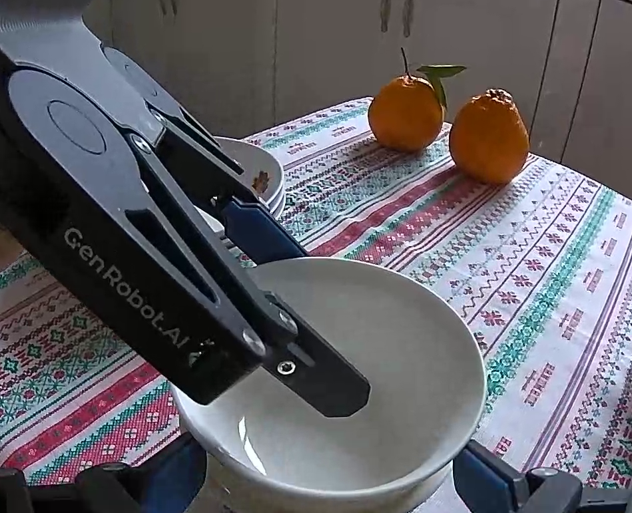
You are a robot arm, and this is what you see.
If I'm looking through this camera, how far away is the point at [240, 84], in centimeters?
Close to 148.8 centimeters.
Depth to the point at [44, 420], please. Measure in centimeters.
It's roughly 22.5 centimeters from the lens.
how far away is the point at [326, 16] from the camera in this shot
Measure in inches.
Its depth is about 47.3 inches.
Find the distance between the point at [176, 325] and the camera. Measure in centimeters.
9.6 centimeters or so.
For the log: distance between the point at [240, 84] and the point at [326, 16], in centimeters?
The distance is about 39.6 centimeters.
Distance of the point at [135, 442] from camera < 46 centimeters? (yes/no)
yes
